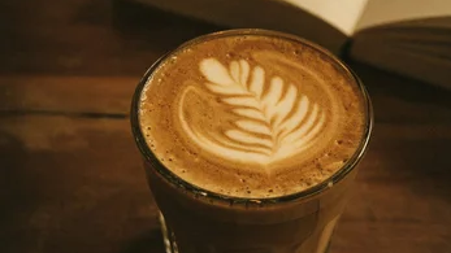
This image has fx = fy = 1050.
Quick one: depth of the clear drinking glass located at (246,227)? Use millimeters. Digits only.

365

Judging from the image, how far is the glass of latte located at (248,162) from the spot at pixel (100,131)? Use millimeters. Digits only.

106

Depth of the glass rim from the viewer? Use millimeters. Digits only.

350

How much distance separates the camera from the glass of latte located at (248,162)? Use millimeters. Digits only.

371

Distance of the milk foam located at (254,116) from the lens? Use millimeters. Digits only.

388

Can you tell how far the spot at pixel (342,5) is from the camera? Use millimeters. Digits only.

483

